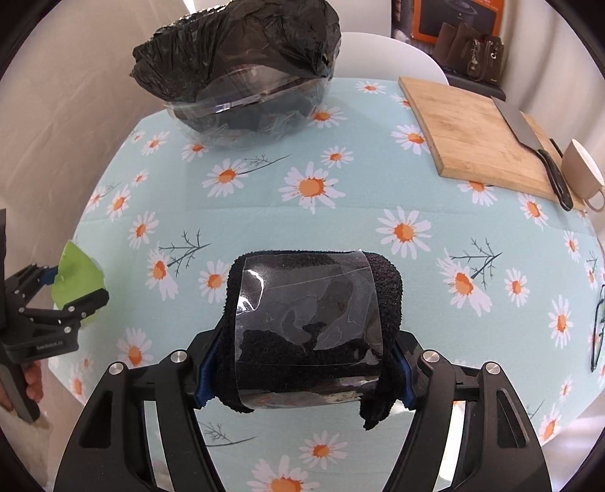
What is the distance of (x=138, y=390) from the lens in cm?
5.8

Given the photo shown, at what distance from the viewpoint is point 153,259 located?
0.744ft

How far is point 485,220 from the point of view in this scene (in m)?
0.195

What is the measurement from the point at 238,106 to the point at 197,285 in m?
0.187

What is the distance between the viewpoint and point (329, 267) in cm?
9.0

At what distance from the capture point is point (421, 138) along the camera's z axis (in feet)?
0.832

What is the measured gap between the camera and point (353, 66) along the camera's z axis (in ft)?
1.219

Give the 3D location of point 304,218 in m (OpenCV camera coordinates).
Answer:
(0.003, -0.031, 0.221)

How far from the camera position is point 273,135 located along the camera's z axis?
0.269 meters

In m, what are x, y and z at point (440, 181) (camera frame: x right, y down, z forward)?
(0.158, -0.080, 0.222)

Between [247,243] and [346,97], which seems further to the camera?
[346,97]

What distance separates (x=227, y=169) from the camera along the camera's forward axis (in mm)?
266

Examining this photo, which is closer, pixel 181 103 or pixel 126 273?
pixel 181 103

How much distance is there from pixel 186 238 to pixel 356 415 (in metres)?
0.234

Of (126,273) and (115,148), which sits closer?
(126,273)

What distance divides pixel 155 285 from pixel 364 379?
8.95 inches

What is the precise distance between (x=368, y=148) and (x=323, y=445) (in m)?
0.307

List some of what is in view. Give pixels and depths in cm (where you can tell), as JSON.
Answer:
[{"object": "beige cup", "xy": [582, 174]}, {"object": "wooden cutting board", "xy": [476, 132], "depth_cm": 23.1}, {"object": "knife", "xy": [537, 150]}]
